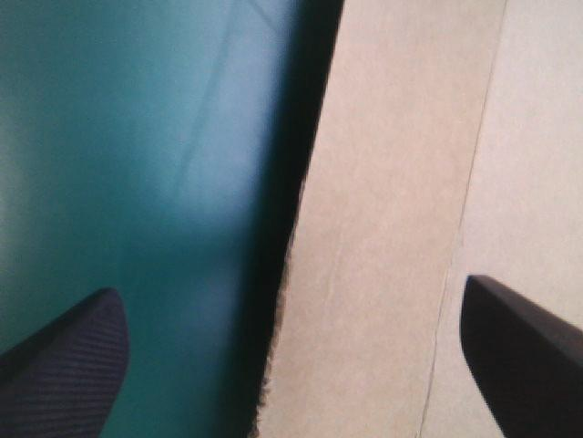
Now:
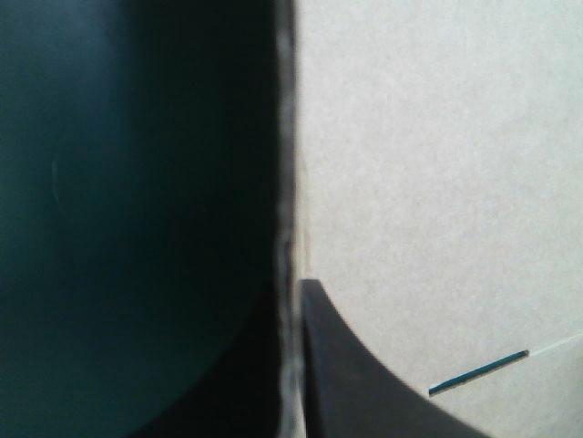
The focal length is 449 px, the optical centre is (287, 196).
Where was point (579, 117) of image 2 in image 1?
out of view
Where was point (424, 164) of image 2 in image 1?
[535, 277]
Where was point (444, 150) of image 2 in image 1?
[548, 271]
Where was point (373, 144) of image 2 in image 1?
[505, 254]
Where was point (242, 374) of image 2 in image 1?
on the gripper
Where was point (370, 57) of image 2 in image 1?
[512, 199]
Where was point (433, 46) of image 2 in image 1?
[550, 201]
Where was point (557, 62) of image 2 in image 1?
out of view
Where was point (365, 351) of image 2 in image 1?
on the gripper
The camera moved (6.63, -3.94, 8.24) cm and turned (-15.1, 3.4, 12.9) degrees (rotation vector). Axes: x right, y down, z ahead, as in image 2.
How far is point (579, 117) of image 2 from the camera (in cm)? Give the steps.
Same point in image 1: out of view, so can't triangulate
Depth ≈ 20.1 cm
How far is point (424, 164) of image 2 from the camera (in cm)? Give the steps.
Same point in image 1: (535, 277)
Lens distortion: small
Corrected for the turn = (535, 277) rotated by (15.1, -3.4, -12.9) degrees = (500, 105)
Parallax in x = 500 − 424 = 76 px
Pixels from centre = 500 − 287 = 213 px
Depth = (focal length × move right − pixels from centre × move ahead) / parallax = (449 × 6.63 − 213 × 8.24) / 76 = (2976.87 − 1755.12) / 76 = 1221.75 / 76 = 16.1 cm
